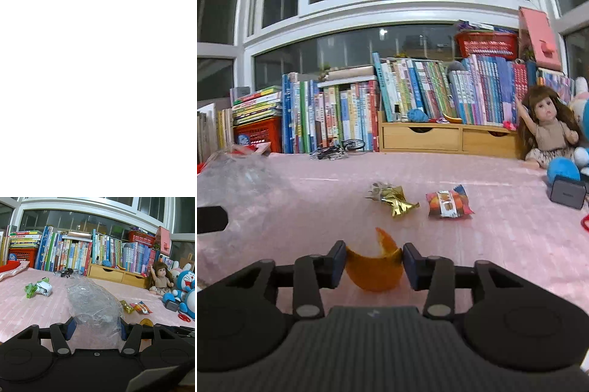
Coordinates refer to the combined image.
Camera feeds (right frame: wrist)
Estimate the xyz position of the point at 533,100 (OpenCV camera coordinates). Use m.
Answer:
(0.382, -0.251, 0.474)

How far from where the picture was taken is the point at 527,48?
21.69 inches

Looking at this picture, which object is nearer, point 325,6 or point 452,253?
point 452,253

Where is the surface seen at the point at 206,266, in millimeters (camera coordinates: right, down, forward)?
(-205, 81, 177)

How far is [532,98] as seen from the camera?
47.7cm

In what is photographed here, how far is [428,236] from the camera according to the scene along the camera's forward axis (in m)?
0.24

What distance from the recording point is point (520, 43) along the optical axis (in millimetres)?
554

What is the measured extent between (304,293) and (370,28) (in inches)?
40.19

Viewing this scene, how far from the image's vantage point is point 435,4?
0.62 metres

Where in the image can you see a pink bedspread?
(522, 246)

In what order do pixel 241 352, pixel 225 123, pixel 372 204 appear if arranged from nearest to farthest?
pixel 241 352 < pixel 372 204 < pixel 225 123

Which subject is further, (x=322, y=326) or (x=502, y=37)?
(x=502, y=37)

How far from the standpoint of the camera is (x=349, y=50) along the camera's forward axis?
0.86 m

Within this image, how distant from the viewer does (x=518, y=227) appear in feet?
0.83

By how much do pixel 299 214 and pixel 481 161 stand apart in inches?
18.10

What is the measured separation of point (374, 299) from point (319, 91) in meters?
0.73

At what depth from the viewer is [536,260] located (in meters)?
0.19

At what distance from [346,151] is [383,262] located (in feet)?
2.05
